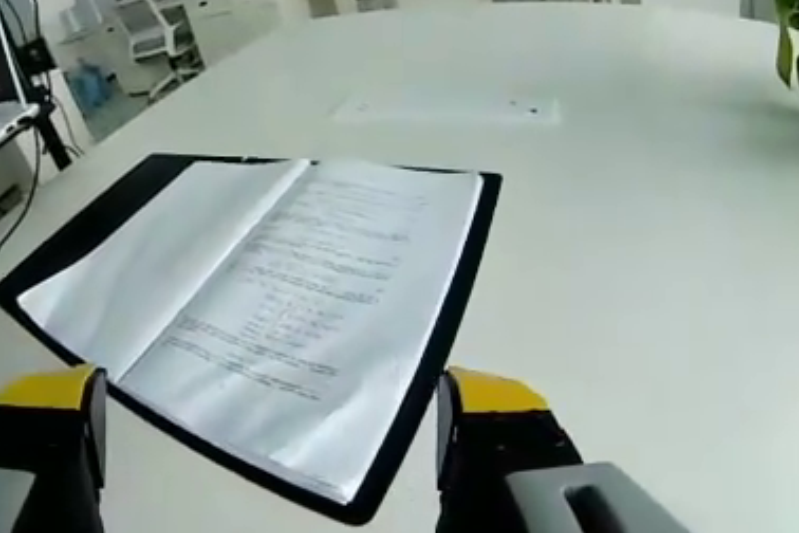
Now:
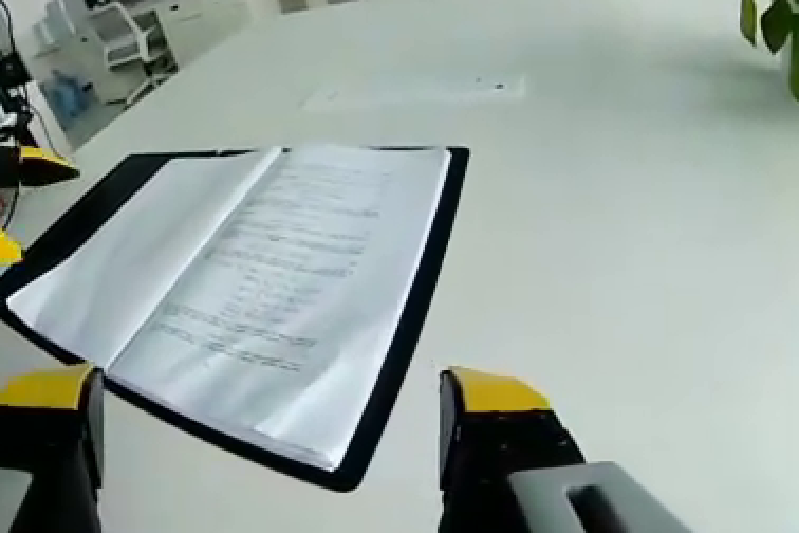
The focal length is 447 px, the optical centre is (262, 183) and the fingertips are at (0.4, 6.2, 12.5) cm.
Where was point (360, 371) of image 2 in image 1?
[381, 403]
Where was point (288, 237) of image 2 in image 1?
[313, 257]
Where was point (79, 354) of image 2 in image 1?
[89, 360]
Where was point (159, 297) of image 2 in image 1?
[176, 309]
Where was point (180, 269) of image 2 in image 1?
[200, 281]
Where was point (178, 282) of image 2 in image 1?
[197, 295]
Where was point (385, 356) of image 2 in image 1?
[407, 389]
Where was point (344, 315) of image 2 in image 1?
[367, 344]
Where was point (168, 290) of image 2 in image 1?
[185, 303]
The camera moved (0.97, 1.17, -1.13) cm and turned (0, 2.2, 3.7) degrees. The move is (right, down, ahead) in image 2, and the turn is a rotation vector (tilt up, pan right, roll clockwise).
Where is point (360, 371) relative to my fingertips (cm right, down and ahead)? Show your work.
In image 1: (381, 403)
Lens distortion: too large to triangulate
Depth by eye ≈ 23.5 cm
Right of the camera ≈ 5.6 cm
Down from the camera ≈ 10.7 cm
From the fingertips = (right, down, depth) - fingertips = (5.6, 10.7, 23.5) - (0.4, 6.2, 12.5) = (5.2, 4.5, 11.0) cm
Between the fingers? no
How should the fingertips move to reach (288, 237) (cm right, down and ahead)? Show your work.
In image 1: (313, 257)
Lens distortion: small
Without the rotation = (313, 257) rotated by (0, -2.2, -3.7) degrees = (300, 254)
Disparity in y = 254 - 237 = 17 px
Pixels from centre = 254 - 183 = 71 px
Depth = (focal length · move down - pixels from centre · move ahead) / disparity = (447 · 1.17 - 71 · (-1.13)) / 17 = (522.99 - (-80.23)) / 17 = 603.22 / 17 = 35.5 cm
Right of the camera = (x - centre x) · depth / focal length = (288 - 262) · 35.5 / 447 = 2.1 cm
Down from the camera = (y - centre y) · depth / focal length = (237 - 183) · 35.5 / 447 = 4.3 cm
From the fingertips = (right, down, depth) - fingertips = (2.1, 4.3, 35.5) - (0.4, 6.2, 12.5) = (1.7, -1.9, 23.0) cm
Between the fingers? no
